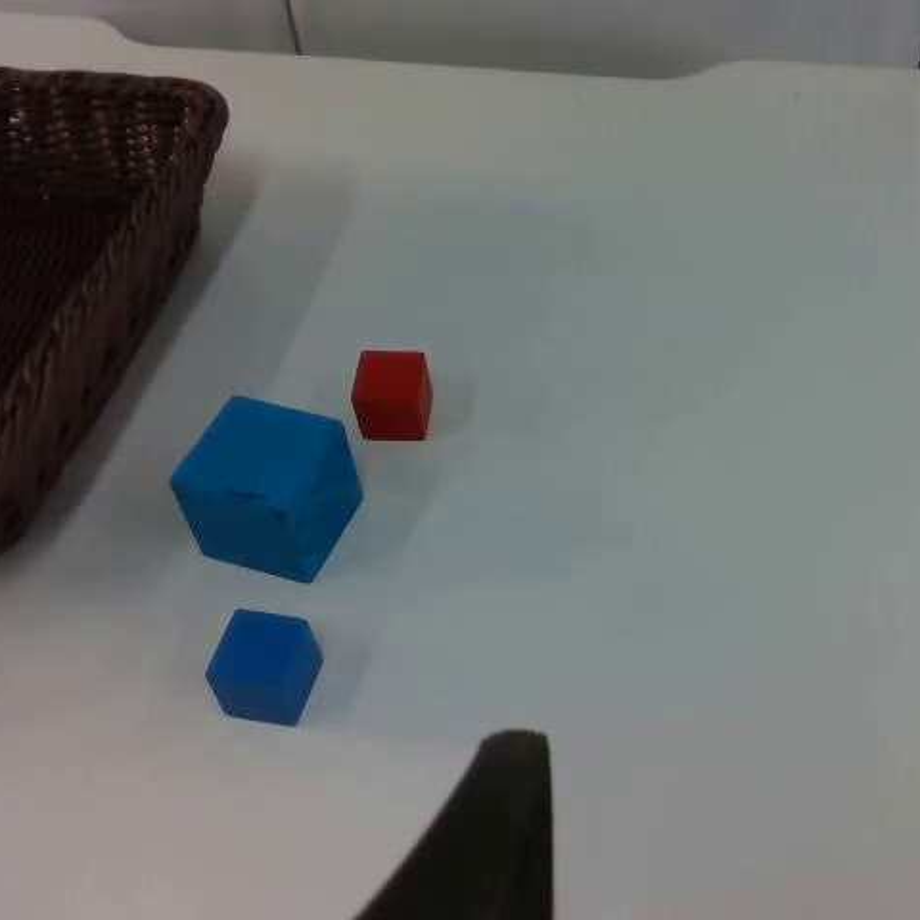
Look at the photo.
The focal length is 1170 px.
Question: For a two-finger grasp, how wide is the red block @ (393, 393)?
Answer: Roughly 0.036 meters.

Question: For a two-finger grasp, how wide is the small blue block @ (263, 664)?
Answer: Roughly 0.039 meters.

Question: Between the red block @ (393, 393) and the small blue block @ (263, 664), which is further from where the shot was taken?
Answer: The red block.

